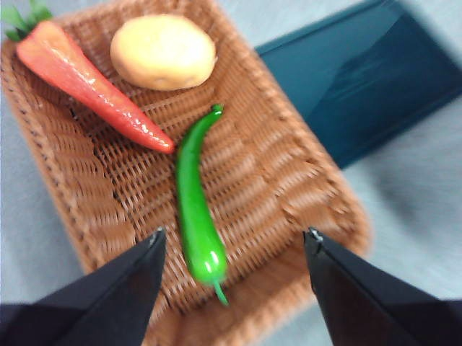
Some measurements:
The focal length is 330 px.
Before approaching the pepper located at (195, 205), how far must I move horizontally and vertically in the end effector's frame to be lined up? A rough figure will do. left by 0.03 m, down by 0.04 m
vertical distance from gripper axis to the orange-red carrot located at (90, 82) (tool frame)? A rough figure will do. up by 0.05 m
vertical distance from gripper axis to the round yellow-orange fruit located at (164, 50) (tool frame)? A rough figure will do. up by 0.07 m
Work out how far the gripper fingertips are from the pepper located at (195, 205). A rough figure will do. 0.13 m
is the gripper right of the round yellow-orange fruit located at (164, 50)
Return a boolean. true
